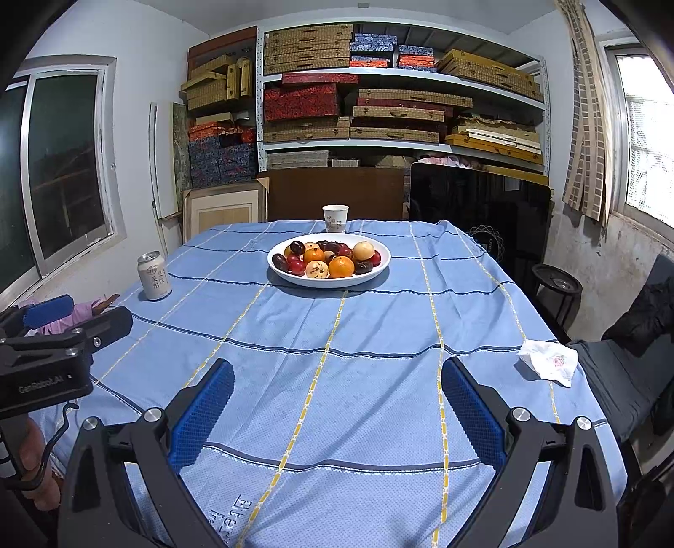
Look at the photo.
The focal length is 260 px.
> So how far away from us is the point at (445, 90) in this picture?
123.8 cm
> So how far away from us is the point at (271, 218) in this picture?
155.2 cm
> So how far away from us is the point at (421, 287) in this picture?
47.8 cm
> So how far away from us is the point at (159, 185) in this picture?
130.9 cm
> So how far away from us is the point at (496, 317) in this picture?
36.7 cm
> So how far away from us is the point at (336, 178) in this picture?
144.6 cm
